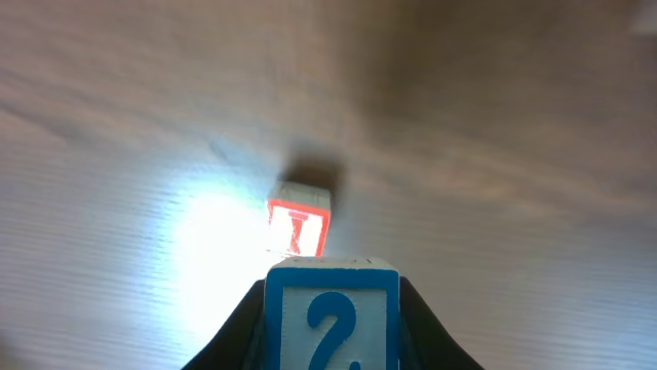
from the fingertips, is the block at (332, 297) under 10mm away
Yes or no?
no
